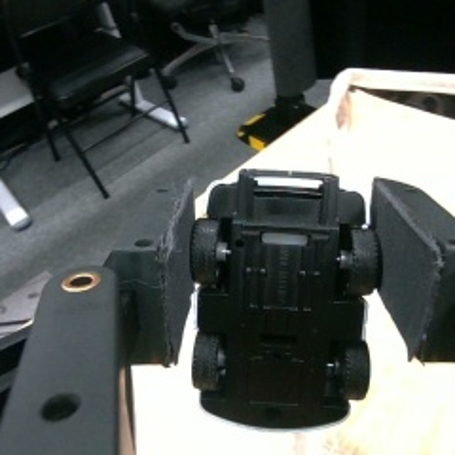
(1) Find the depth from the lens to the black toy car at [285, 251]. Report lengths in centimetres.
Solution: ~10.2 centimetres
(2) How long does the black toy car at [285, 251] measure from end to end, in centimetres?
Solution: ~7.1 centimetres
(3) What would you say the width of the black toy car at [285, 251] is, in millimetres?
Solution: ~43 millimetres
